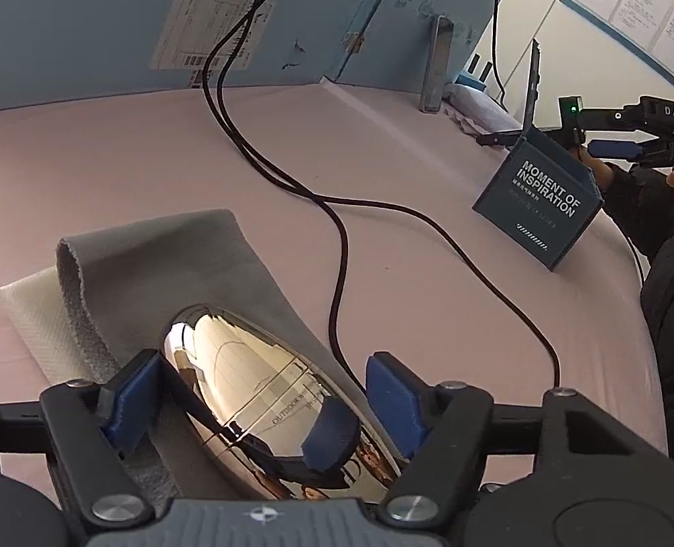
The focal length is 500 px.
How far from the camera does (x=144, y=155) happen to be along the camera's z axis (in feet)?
0.94

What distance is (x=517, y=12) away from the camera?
2.04 meters

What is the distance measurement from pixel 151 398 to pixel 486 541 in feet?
0.32

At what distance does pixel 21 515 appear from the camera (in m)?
0.05

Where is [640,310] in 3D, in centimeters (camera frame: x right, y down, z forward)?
(43.3, 5.7, 61.7)

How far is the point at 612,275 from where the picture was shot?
0.66m

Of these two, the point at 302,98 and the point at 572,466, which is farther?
the point at 302,98

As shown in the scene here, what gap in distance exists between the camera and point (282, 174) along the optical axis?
13.78 inches

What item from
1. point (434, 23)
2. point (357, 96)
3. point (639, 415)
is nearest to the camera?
point (639, 415)

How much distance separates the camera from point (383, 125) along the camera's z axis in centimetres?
59.5

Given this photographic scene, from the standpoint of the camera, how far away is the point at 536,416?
0.325 ft

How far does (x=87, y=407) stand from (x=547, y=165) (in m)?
0.49

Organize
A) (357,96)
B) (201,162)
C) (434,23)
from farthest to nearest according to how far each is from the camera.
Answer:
(434,23) > (357,96) > (201,162)

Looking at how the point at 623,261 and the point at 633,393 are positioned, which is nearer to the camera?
the point at 633,393

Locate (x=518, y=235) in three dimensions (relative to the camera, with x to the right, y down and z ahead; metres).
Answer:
(0.196, -0.038, 0.516)

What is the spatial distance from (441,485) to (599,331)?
0.47 m

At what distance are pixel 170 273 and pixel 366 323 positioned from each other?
0.429ft

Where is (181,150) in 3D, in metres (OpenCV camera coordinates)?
(-0.102, -0.081, 0.314)

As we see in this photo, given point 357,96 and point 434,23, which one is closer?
point 357,96

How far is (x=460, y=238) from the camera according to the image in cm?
43.9

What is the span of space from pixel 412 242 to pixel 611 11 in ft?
7.29

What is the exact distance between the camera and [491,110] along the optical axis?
0.97 metres

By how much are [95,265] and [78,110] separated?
0.659 feet
